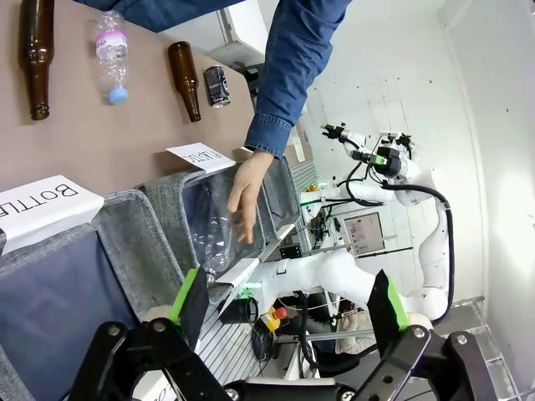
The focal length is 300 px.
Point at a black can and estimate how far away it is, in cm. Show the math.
Position in the image: (218, 86)
Edge pixels: (206, 88), (227, 84)
Apparent span = √((227 − 206)² + (88 − 84)²) = 21 px
Actual span ≈ 5.8 cm
Depth = focal length × actual span / apparent span = 300 × 5.8 / 21 = 82.9 cm
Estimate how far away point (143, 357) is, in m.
0.096
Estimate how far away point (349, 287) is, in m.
0.848
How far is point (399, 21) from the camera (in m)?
2.498
